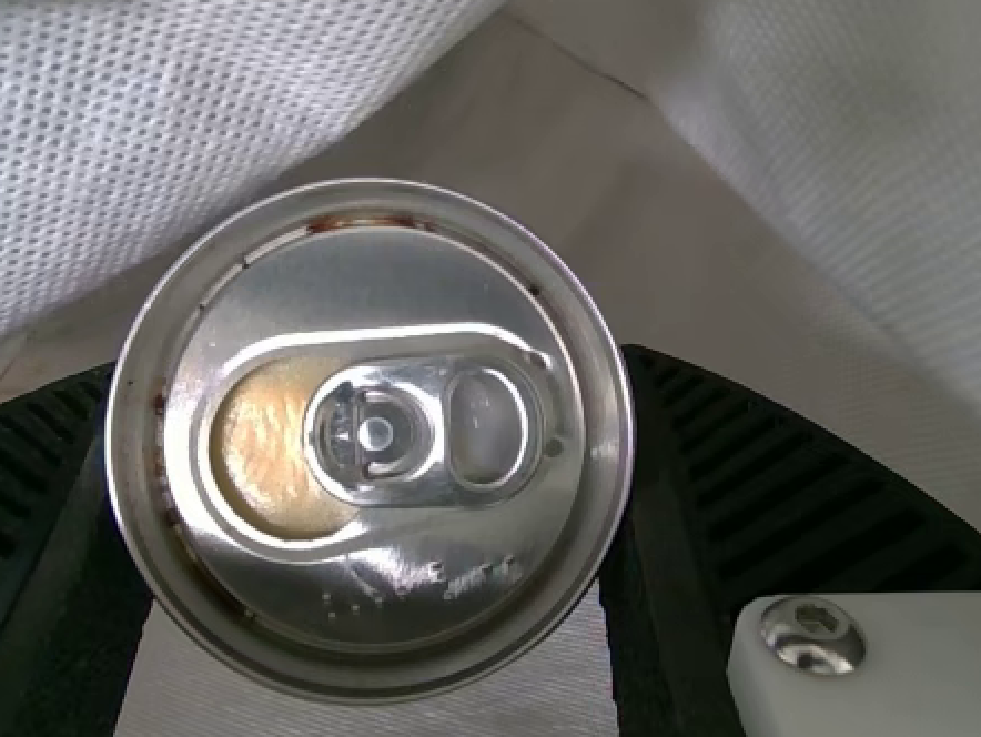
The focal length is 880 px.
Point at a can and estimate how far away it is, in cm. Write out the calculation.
Pixel: (378, 542)
Edges: (105, 440), (633, 440)
Span in the image = 633 − 105 = 528 px
Actual span ≈ 5.5 cm
Distance from the camera = focal length × actual span / span in the image = 880 × 5.5 / 528 = 9.2 cm
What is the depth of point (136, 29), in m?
0.078
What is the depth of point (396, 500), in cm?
9.0
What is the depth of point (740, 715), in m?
0.064
